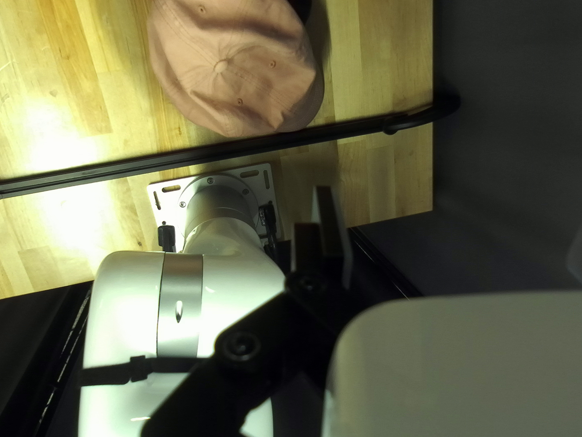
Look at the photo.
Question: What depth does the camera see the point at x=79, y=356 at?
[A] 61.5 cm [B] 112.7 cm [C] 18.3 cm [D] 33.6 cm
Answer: [B]

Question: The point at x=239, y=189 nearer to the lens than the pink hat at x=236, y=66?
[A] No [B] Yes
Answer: [A]

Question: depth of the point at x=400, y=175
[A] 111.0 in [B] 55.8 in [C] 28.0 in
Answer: [C]

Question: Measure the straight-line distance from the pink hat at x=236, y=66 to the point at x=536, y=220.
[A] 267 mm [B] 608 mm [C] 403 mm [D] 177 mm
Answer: [C]

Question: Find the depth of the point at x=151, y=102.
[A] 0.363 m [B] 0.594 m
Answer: [B]

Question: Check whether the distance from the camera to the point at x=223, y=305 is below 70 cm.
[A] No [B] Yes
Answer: [B]

